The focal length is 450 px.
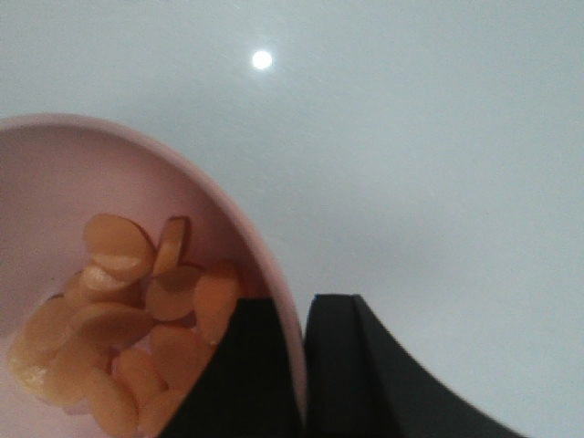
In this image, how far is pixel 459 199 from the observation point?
215 millimetres

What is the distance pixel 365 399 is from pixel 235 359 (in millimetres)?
25

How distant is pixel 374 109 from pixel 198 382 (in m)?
0.18

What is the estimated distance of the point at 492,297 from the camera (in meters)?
0.20

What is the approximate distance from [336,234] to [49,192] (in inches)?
5.01

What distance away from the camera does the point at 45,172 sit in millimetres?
127

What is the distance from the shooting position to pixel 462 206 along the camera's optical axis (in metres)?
0.21

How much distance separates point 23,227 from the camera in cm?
13.8

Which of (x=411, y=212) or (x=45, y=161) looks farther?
(x=411, y=212)

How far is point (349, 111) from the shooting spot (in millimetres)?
228

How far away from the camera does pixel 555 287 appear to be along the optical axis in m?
0.20

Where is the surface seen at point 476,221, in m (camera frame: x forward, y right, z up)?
(0.212, 0.088, -0.006)

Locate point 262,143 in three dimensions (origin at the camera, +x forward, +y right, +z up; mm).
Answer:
(230, -14, 33)

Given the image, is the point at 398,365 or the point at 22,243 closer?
the point at 398,365

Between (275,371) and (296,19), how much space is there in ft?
0.67

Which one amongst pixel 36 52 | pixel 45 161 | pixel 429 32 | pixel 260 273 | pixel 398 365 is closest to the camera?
pixel 398 365

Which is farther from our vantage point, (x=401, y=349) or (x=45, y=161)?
(x=45, y=161)

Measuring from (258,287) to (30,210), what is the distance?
74mm

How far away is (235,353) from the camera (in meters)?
0.09

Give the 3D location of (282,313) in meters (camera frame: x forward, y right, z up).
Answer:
(0.103, -0.002, -0.024)

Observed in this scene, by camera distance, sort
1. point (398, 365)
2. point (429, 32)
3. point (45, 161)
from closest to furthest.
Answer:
point (398, 365)
point (45, 161)
point (429, 32)

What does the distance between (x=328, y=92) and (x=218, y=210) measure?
0.353ft

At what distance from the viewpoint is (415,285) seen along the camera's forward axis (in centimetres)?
21.0
